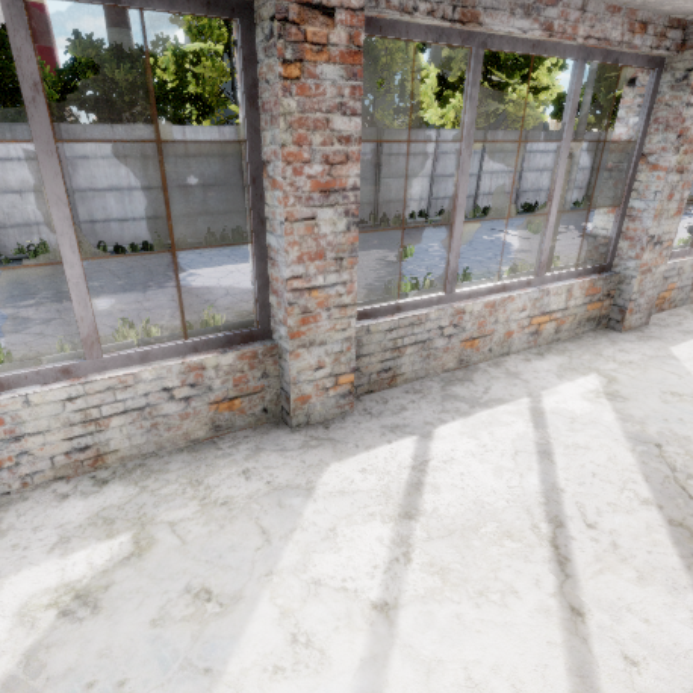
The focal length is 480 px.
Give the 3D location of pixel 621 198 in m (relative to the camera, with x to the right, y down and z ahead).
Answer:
(3.13, -1.67, 5.78)

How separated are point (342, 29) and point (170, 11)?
3.32 ft

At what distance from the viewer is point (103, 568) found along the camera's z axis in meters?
2.57

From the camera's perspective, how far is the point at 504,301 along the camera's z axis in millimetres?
5080

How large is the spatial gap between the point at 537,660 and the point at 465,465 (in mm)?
1478

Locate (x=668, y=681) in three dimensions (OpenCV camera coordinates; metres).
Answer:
(1.41, 1.48, 2.10)

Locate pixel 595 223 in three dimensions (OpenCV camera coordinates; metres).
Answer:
(3.05, -1.50, 6.18)

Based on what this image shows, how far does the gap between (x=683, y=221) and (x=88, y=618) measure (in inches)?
1078

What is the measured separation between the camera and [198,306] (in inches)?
422

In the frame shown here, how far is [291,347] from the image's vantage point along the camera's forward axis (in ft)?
12.0

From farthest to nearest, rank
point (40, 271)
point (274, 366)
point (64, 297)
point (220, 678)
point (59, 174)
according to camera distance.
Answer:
point (40, 271) → point (64, 297) → point (274, 366) → point (59, 174) → point (220, 678)

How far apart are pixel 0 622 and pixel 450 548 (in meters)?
2.37

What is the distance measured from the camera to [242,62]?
314cm

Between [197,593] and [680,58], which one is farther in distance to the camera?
[680,58]

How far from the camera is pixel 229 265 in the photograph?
14281 millimetres

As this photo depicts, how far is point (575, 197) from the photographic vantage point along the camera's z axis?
92.1ft

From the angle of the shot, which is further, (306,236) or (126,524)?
(306,236)

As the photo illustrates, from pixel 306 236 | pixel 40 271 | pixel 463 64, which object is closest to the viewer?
pixel 306 236

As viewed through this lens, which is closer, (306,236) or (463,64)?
(306,236)

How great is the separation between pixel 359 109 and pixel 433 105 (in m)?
24.9

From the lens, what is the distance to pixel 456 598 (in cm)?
246

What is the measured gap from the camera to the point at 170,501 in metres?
3.09

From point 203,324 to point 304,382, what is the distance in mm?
5966
